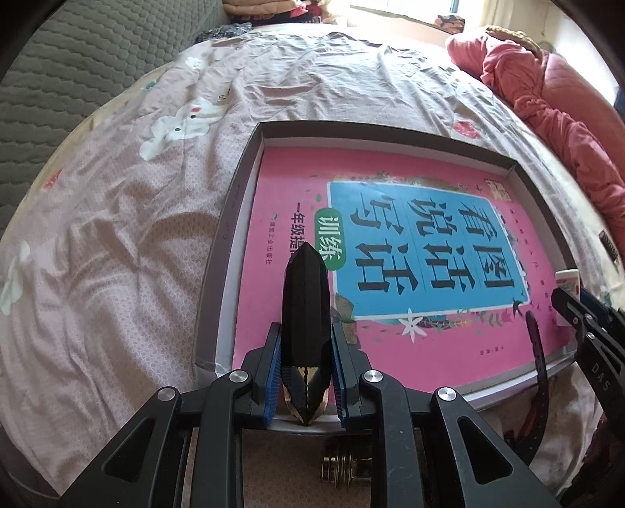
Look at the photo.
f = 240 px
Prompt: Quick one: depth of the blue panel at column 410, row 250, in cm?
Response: Around 15.8 cm.

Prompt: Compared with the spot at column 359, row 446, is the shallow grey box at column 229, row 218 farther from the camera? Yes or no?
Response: Yes.

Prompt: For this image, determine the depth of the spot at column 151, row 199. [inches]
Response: Around 7.1 in.

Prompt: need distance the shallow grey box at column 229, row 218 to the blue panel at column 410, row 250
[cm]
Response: Around 12.3 cm.

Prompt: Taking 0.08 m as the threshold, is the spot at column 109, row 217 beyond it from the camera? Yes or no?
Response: Yes.

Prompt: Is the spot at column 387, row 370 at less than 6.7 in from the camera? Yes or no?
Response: Yes.

